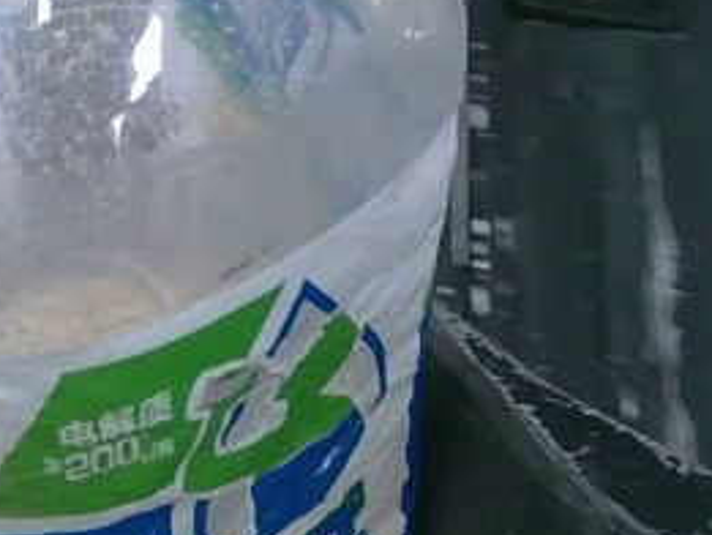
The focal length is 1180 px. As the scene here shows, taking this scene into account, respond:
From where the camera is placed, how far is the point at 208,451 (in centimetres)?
9.0

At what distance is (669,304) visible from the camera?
413 mm

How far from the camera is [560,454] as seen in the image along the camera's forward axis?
0.325ft

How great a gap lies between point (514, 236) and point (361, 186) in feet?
1.070

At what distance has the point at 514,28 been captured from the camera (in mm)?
446

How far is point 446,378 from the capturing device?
12.3 cm

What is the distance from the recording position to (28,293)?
77mm

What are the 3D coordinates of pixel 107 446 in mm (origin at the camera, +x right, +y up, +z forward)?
(-18, -13, 85)

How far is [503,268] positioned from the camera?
40.6 centimetres

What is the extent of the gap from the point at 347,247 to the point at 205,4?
2.2cm

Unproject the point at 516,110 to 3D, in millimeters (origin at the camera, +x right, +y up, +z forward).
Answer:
(56, 57, 432)

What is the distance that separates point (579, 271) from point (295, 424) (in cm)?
32.5

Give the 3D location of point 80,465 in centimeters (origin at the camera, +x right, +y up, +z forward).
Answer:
(-2.0, -1.4, 8.5)

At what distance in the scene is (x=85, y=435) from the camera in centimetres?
8.4

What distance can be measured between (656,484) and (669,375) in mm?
318

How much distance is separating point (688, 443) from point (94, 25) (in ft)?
1.140

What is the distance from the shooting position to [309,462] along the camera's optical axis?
10.0cm
